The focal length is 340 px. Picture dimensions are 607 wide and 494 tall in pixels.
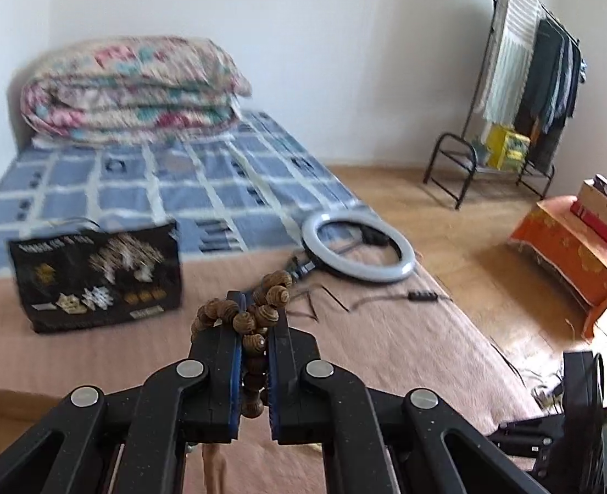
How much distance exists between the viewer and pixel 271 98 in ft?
5.009

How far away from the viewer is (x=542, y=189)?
273.8 cm

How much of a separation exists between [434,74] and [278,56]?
42.42 inches

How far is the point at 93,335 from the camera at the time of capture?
0.397 metres

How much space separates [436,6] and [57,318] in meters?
2.247

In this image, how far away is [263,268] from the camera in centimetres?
60.0

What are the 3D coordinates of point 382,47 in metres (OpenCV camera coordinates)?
(0.472, -1.068, 1.599)

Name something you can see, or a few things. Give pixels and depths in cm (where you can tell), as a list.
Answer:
- long brown wooden bead necklace (251, 309)
- clothes rack (525, 89): 171.1 cm

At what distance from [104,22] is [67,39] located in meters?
0.176

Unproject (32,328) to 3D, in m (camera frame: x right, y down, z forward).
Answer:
(-0.375, 0.128, 0.358)

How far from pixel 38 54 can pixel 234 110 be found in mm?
809

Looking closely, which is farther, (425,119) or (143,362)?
(425,119)

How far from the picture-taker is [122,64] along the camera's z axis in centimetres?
75.4

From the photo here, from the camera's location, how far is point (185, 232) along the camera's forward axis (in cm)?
65.6

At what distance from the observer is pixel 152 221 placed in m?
0.653

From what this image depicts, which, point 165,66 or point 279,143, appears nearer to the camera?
point 165,66

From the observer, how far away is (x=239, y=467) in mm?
321

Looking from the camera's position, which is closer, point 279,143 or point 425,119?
point 279,143
